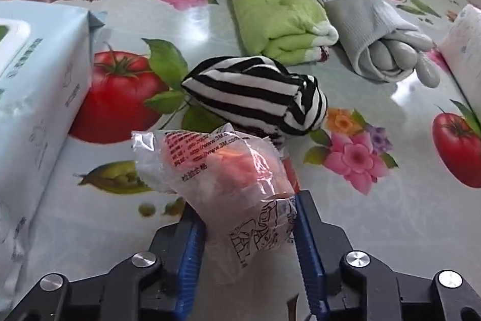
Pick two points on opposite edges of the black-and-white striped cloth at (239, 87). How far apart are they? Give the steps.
True span ≈ 7.1 cm
Opposite edges: (193, 68), (321, 122)
Apparent span = sqrt((321 - 193)^2 + (122 - 68)^2) = 139 px
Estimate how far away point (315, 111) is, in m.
0.149
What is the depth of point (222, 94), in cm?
14.8
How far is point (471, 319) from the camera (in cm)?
4.9
